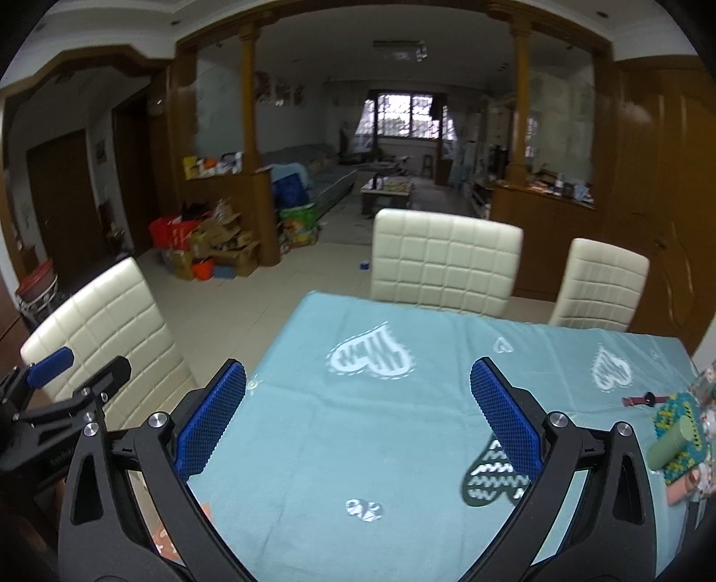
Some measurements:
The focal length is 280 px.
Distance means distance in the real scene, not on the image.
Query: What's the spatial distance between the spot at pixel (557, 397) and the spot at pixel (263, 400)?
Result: 0.57 meters
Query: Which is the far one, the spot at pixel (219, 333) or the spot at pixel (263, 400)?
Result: the spot at pixel (219, 333)
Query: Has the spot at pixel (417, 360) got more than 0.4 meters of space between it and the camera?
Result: yes
